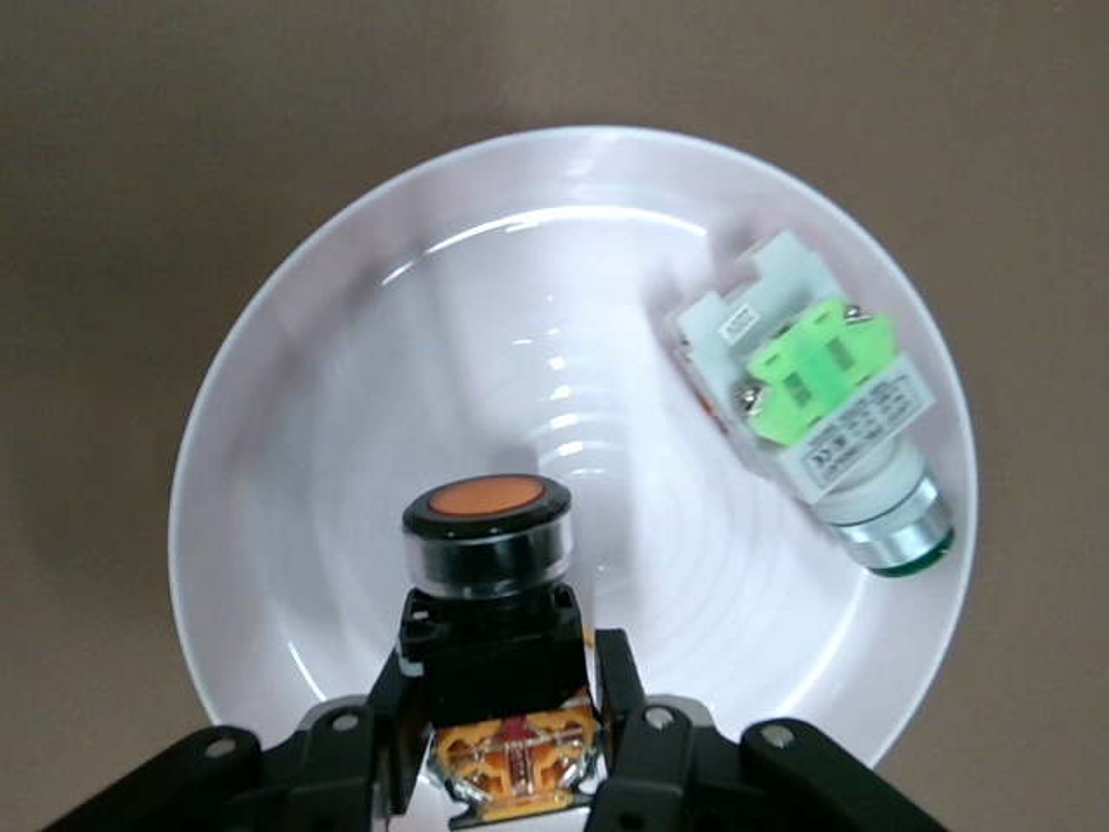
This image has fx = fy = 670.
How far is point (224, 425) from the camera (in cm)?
13.8
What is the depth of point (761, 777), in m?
0.102
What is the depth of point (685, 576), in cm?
17.0
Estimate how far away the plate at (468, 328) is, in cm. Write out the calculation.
True span ≈ 17.5 cm
Opposite edges: (187, 428), (973, 451)
Span in pixels = √((973 − 187)² + (451 − 428)²) = 786 px
Distance = focal length × true span ÷ span in pixels = 670 × 17.5 ÷ 786 = 14.9 cm
